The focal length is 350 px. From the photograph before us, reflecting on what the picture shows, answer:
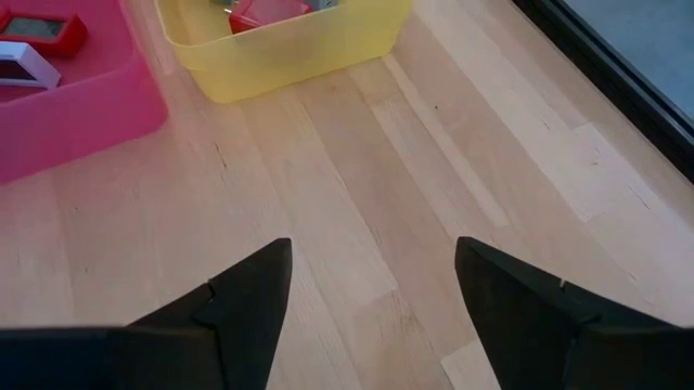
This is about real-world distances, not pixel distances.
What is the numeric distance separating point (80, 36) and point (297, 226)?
25.9 cm

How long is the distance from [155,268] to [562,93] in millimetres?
345

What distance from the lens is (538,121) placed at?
0.286m

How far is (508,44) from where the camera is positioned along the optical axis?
32.3cm

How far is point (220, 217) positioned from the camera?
0.243 m

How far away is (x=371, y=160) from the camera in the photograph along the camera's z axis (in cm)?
26.6

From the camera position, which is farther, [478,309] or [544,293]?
[478,309]

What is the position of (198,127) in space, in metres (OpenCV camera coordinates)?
(-0.114, -0.052, 0.274)

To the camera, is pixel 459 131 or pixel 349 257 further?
pixel 459 131

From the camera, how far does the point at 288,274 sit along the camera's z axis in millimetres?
100

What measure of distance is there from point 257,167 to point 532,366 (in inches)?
8.77

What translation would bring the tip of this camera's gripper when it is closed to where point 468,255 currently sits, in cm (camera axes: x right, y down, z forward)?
(2.3, -0.2, -1.2)

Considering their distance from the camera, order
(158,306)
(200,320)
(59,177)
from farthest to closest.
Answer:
(59,177)
(158,306)
(200,320)

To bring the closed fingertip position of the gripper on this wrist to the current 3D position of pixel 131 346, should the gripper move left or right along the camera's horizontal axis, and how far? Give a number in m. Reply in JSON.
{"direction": "left", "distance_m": 0.034}

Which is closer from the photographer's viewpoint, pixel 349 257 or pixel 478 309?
pixel 478 309

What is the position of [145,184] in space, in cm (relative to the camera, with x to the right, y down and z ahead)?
(-14.3, -0.7, 25.1)

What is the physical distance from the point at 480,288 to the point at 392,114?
214 millimetres

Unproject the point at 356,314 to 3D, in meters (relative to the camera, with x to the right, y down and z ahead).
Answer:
(0.006, 0.075, 0.219)

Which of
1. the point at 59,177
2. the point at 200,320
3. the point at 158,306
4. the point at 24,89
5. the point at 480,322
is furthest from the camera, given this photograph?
the point at 24,89

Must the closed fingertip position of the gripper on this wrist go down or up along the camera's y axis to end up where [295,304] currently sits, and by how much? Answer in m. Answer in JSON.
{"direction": "down", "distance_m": 0.051}

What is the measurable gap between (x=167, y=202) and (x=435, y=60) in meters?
0.249

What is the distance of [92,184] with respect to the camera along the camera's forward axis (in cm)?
25.0

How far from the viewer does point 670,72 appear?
130.6 centimetres

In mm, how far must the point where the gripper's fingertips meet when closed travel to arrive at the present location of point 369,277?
125

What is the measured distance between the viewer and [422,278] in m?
0.230

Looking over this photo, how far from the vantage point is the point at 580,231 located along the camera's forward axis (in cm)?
24.7

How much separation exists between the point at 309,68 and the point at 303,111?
3.6 centimetres
